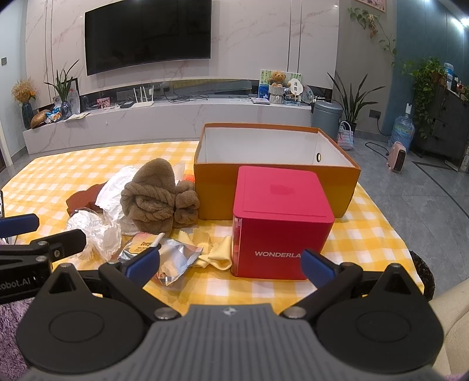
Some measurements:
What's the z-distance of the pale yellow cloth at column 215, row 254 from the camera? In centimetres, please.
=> about 28.4 cm
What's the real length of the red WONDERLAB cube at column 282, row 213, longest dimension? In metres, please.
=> about 0.154 m
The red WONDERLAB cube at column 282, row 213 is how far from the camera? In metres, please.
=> about 0.231 m
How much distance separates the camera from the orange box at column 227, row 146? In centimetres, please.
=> about 51.5 cm
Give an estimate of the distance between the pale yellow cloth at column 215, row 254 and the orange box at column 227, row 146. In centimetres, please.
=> about 30.5 cm
